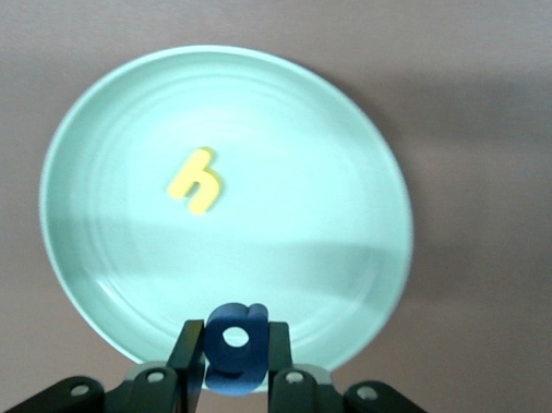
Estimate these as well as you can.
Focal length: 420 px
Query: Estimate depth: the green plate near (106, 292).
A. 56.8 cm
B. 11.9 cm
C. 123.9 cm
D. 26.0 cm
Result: D
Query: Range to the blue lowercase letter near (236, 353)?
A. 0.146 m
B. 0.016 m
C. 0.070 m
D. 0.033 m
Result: A
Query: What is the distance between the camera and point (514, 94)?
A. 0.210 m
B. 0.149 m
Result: A
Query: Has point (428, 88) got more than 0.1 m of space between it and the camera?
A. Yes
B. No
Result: A
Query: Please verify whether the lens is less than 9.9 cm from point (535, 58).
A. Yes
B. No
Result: B
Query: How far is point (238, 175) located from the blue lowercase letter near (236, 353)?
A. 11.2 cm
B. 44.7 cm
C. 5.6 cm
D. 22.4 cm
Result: A
